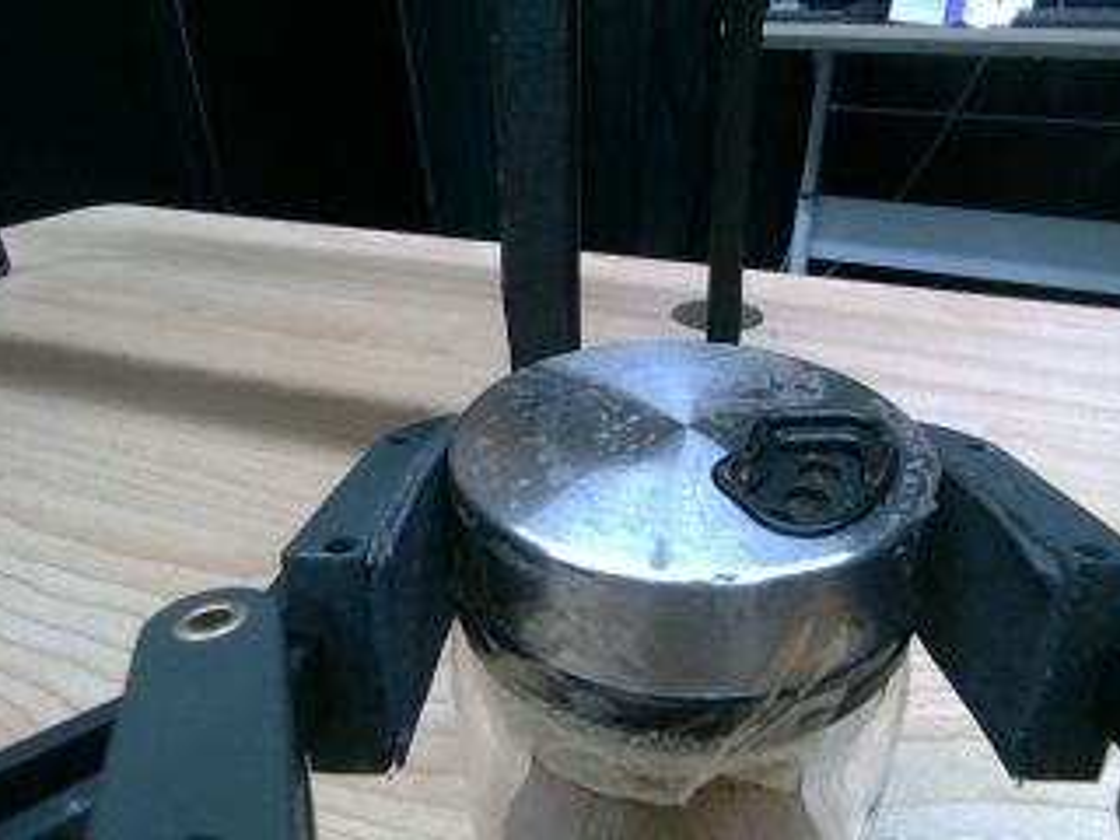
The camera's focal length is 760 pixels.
[request] Please determine how far apart the jar at column 698, row 481 and the silver metal lid at column 680, row 586 are.
[reply] Close to 1.3 cm.
[request] What width must the gripper clear to close on the silver metal lid at column 680, row 586?
[reply] Just about 4.1 cm.
[request] What's the distance to the silver metal lid at column 680, row 586 from the camera position?
[reply] Around 5.7 cm.
